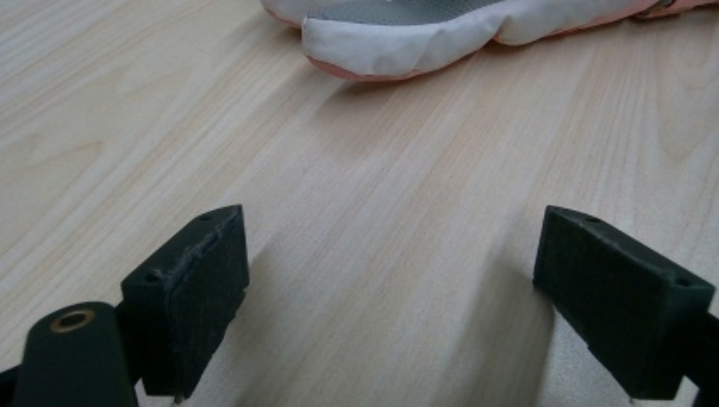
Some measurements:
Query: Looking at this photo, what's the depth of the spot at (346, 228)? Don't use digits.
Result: eleven centimetres
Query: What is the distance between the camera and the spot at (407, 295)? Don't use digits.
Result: ten centimetres
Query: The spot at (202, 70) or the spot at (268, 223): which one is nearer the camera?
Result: the spot at (268, 223)
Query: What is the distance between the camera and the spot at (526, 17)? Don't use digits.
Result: fourteen centimetres
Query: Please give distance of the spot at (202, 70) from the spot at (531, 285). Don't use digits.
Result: fourteen centimetres
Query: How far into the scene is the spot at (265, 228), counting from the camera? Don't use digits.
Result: eleven centimetres
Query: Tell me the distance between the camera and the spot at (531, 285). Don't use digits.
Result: ten centimetres
